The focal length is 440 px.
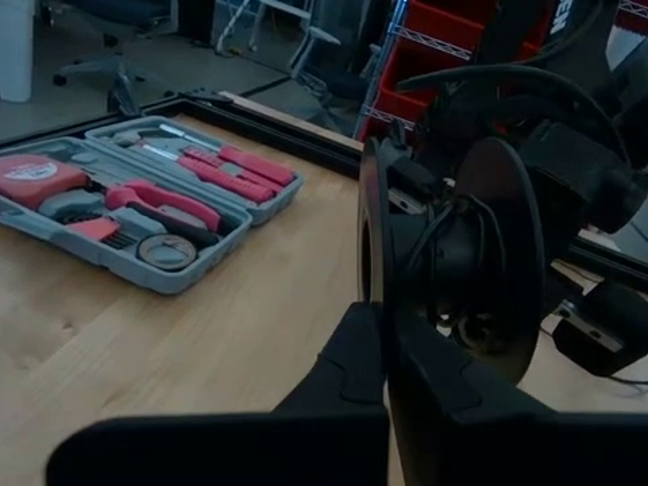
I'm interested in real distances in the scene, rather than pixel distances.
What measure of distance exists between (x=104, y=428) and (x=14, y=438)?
235 mm

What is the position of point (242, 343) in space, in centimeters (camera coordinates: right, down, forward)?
(-5.6, 7.0, 30.6)

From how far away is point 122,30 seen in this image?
288.7cm

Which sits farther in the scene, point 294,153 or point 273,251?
point 294,153

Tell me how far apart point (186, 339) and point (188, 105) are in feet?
1.444

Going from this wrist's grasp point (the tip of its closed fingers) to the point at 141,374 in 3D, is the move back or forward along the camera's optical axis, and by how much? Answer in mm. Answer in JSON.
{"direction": "forward", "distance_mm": 155}

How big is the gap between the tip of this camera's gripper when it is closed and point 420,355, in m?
0.033

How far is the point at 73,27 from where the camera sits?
3392mm

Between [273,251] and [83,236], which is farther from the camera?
[273,251]

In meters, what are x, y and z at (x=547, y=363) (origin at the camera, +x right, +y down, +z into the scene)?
(0.204, 0.110, 0.386)

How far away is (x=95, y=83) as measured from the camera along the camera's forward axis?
9.155ft

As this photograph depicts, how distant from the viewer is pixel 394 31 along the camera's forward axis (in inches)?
66.24

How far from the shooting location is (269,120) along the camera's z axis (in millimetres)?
680

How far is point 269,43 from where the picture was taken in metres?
4.266

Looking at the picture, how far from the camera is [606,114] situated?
9.92 inches

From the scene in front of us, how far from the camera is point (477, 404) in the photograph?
0.059 m

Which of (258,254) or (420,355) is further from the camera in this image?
(258,254)

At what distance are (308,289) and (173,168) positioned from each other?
0.194 metres

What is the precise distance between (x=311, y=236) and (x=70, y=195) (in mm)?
214

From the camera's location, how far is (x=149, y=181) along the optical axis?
1.351ft

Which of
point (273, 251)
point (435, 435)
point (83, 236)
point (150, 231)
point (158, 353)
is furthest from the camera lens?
point (273, 251)

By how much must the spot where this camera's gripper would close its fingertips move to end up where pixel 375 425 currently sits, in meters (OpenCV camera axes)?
(-0.012, -0.005, -0.073)

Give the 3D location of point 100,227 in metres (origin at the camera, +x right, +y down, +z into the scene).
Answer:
(-0.168, -0.012, 0.338)

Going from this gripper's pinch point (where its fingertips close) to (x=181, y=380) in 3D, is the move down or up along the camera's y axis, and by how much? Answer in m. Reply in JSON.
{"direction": "down", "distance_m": 0.063}

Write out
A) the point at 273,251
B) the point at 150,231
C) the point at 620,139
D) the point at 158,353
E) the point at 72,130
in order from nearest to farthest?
the point at 620,139, the point at 158,353, the point at 150,231, the point at 273,251, the point at 72,130

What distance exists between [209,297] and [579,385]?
12.81 inches

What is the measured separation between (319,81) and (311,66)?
139 mm
